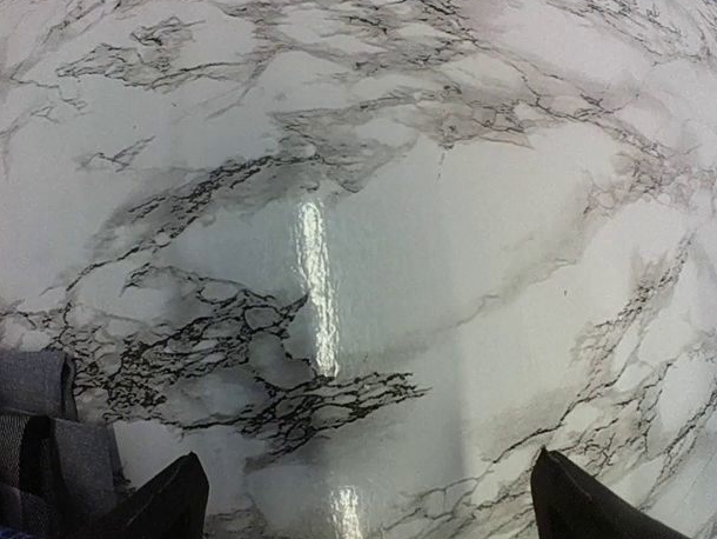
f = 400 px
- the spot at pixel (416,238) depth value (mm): 153
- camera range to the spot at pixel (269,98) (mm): 151
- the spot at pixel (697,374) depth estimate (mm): 172
